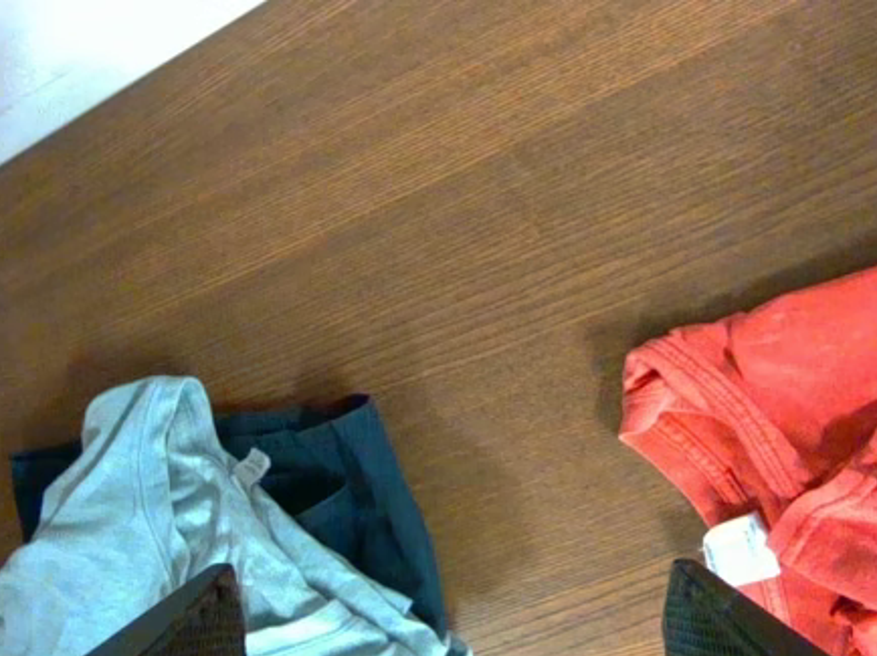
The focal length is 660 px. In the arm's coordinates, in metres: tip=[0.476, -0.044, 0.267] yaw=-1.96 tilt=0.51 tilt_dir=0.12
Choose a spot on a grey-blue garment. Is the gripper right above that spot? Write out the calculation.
Grey-blue garment: pixel (158, 507)
Where the gripper would land: (585, 419)
Offset right in the image ≈ -0.214 m
Offset up in the image ≈ -0.048 m
Image right, in the arm's axes = (cos(yaw), sin(yaw)) = (cos(-1.96), sin(-1.96)) = (-0.379, -0.925)
Image up, in the arm's axes = (-sin(yaw), cos(yaw)) = (0.925, -0.379)
Move = offset right * image right + offset up * image up = -0.214 * (-0.379, -0.925) + (-0.048) * (0.925, -0.379) = (0.037, 0.216) m
New position = tip + move = (0.476, -0.044) + (0.037, 0.216) = (0.513, 0.172) m
Distance to move = sqrt(0.037^2 + 0.216^2) = 0.219 m
Lined up (within 0.02 m)? 0.219 >= 0.02, so no
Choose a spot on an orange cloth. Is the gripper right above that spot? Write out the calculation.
Orange cloth: pixel (875, 410)
Where the gripper would land: (585, 419)
Offset right in the image ≈ 0.138 m
Offset up in the image ≈ 0.010 m
Image right, in the arm's axes = (cos(yaw), sin(yaw)) = (cos(-1.96), sin(-1.96)) = (-0.379, -0.925)
Image up, in the arm's axes = (-sin(yaw), cos(yaw)) = (0.925, -0.379)
Move = offset right * image right + offset up * image up = 0.138 * (-0.379, -0.925) + 0.010 * (0.925, -0.379) = (-0.043, -0.131) m
New position = tip + move = (0.476, -0.044) + (-0.043, -0.131) = (0.433, -0.175) m
Distance to move = sqrt((-0.043)^2 + (-0.131)^2) = 0.138 m
Lined up (within 0.02 m)? 0.138 >= 0.02, so no
